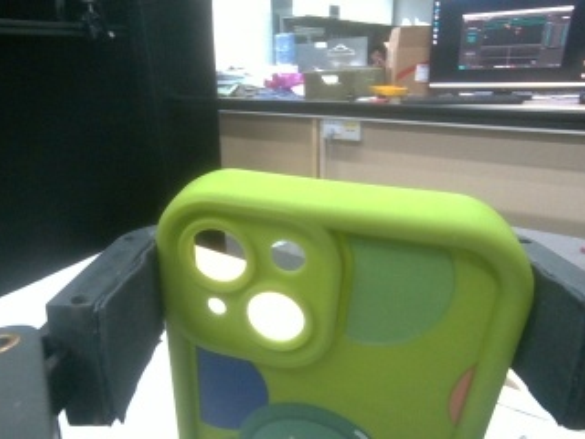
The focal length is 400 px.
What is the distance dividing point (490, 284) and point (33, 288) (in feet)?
1.910

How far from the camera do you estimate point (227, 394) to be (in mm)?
98

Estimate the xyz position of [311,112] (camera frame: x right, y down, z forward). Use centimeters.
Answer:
(5.9, -33.0, 122.7)

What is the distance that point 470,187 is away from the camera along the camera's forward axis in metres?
1.484

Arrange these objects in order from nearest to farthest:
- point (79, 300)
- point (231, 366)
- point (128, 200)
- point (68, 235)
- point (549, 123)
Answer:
point (79, 300), point (231, 366), point (549, 123), point (68, 235), point (128, 200)

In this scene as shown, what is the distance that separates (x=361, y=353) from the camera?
88 mm

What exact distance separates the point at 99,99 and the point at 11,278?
634mm

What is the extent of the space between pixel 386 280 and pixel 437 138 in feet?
5.001

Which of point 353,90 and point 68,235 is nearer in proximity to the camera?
point 68,235

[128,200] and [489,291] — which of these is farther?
[128,200]

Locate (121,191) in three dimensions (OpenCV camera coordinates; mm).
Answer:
(-631, -104, 1448)

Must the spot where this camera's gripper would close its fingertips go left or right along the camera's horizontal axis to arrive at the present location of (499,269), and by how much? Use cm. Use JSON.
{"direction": "right", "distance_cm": 3.3}

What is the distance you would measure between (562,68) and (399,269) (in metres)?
1.829

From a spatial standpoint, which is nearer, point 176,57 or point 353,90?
point 176,57

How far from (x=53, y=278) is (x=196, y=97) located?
1000 mm

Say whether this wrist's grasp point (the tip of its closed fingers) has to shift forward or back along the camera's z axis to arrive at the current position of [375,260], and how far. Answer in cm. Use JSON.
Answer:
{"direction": "back", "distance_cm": 3.1}

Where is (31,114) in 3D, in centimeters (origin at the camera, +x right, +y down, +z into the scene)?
(-75.4, -30.4, 112.4)

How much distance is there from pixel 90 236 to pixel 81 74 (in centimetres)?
53.6

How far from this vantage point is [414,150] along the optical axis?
5.058 ft

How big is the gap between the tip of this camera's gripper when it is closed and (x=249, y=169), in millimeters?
1907

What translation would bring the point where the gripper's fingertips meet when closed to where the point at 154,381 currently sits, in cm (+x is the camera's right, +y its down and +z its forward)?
(-13.5, 14.4, 25.3)

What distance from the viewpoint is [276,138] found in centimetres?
183.4

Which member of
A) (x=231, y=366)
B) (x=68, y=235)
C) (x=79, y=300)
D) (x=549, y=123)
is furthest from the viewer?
(x=68, y=235)

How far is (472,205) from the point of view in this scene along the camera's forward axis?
8.0cm

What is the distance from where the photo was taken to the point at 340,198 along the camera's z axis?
0.081m

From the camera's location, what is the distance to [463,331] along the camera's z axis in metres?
0.082

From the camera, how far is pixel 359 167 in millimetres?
1683
